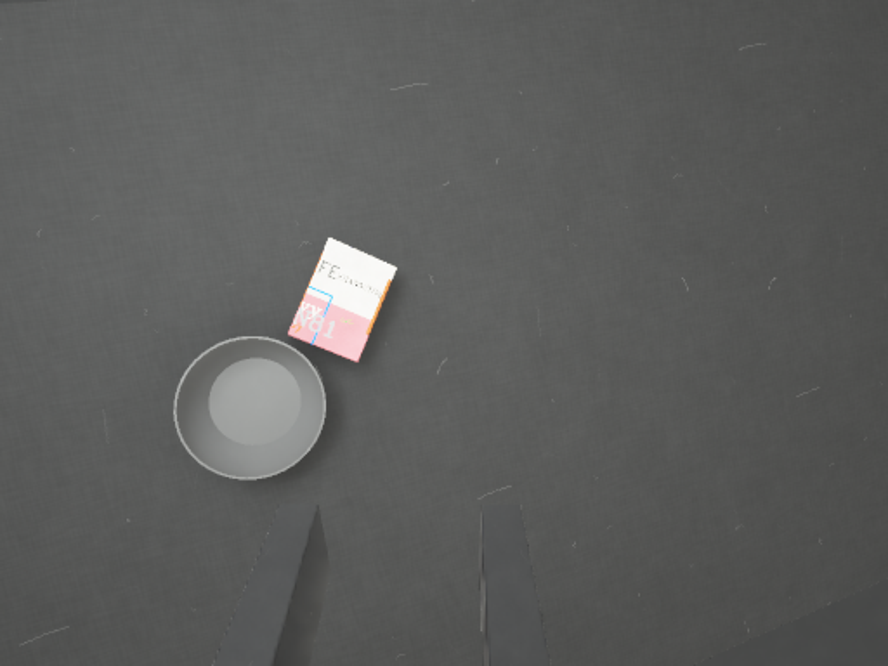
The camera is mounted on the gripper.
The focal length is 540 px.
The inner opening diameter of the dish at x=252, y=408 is 11 centimeters.
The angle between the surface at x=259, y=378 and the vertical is 90 deg.
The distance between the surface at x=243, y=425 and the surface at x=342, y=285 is 15 centimeters.
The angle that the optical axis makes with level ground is 75 deg.
